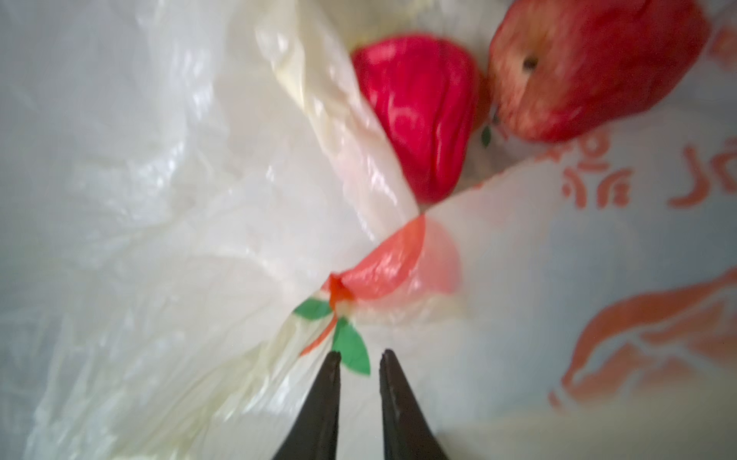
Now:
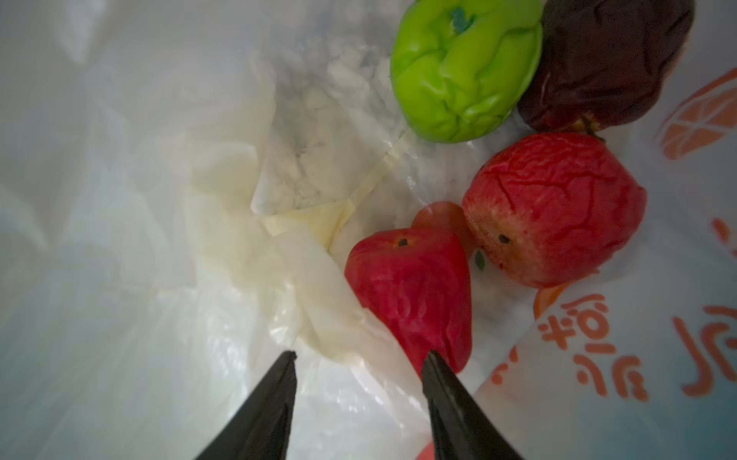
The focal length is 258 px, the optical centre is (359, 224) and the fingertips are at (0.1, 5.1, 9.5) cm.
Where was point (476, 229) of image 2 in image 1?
[497, 71]
